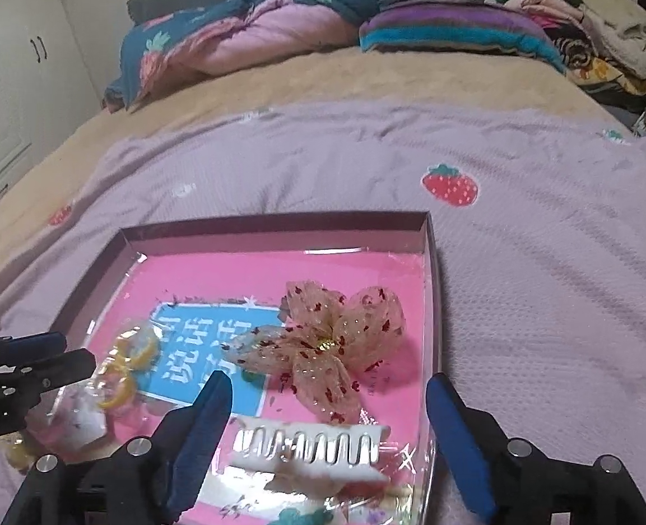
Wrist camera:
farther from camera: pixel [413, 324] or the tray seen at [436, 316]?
Pixel [413, 324] is the farther one.
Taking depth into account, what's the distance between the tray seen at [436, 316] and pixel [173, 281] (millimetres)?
Somewhere around 226 mm.
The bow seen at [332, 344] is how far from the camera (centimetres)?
Somewhere near 17.7 cm.
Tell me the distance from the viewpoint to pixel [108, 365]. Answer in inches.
I'd estimate 8.3 in.
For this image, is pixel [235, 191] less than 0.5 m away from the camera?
Yep
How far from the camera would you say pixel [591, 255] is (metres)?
I'd say 0.215 m.
